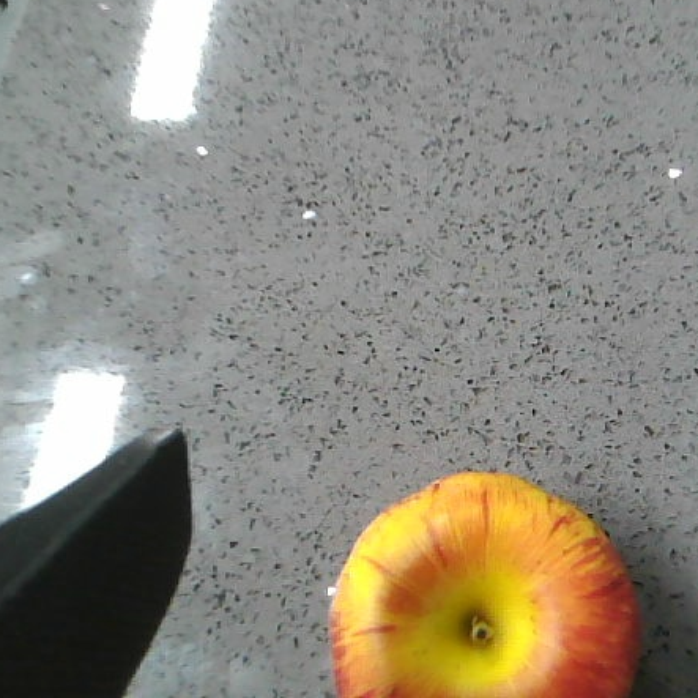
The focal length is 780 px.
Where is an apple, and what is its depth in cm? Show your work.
Position in the image: (484, 591)
Edges: (336, 584), (632, 584)
Apparent size = 632 - 336 = 296 px
Physical size ≈ 6.6 cm
Depth = focal length × physical size / apparent size = 780 × 6.6 / 296 = 17.4 cm
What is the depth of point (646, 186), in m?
0.28
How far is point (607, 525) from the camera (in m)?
0.23
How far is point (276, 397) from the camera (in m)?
0.25
